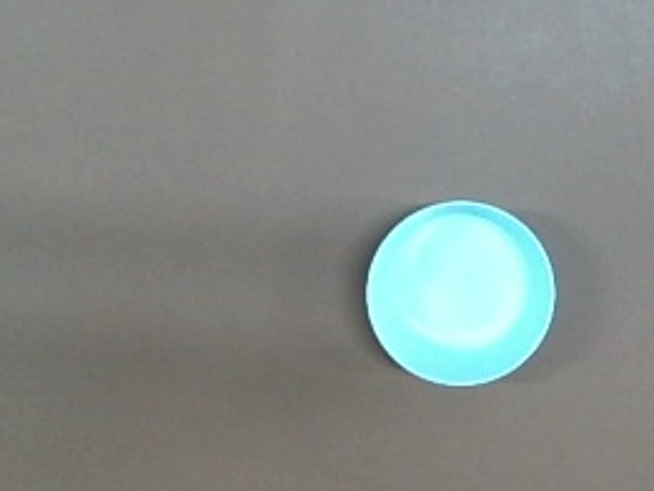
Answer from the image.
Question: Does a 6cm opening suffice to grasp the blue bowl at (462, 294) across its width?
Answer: nope

